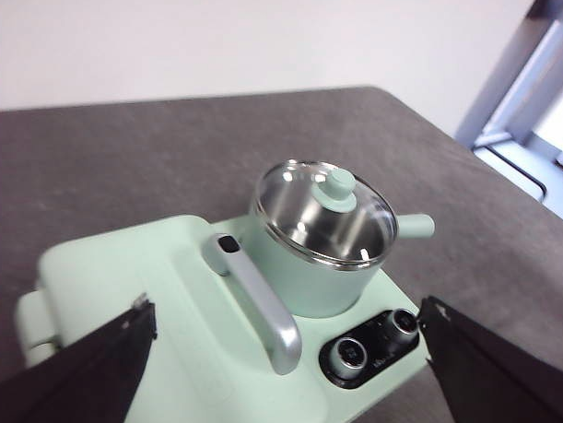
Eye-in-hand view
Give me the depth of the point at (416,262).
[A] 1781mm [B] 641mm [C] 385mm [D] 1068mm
[B] 641mm
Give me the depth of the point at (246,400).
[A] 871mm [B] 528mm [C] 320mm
[C] 320mm
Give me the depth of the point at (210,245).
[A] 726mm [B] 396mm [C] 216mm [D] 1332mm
[B] 396mm
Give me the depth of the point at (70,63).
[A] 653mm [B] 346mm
[A] 653mm
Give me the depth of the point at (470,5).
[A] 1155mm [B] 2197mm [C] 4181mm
[A] 1155mm
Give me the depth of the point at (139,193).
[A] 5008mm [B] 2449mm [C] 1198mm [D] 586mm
[D] 586mm
